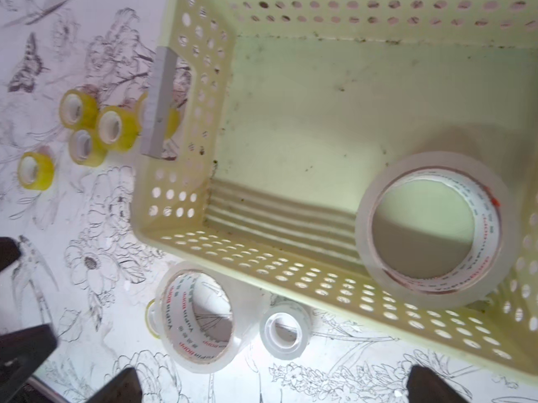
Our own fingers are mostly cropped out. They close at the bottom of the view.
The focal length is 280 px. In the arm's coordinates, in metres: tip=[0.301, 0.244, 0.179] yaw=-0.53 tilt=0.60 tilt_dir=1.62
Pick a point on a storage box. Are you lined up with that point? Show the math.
Storage box: pixel (315, 280)
Going straight down, the gripper lands at: (325, 317)
Offset right in the image ≈ -0.014 m
Offset up in the image ≈ 0.016 m
Image right, in the arm's axes = (cos(yaw), sin(yaw)) = (cos(-0.53), sin(-0.53)) = (0.863, -0.506)
Image up, in the arm's axes = (-sin(yaw), cos(yaw)) = (0.506, 0.863)
Move = offset right × image right + offset up × image up = -0.014 × (0.863, -0.506) + 0.016 × (0.506, 0.863) = (-0.004, 0.021) m
Goal = tip + move = (0.301, 0.244) + (-0.004, 0.021) = (0.297, 0.265) m
Distance to move = √((-0.004)² + 0.021²) = 0.021 m
Lined up (within 0.02 m)? 0.021 ≥ 0.02, so no
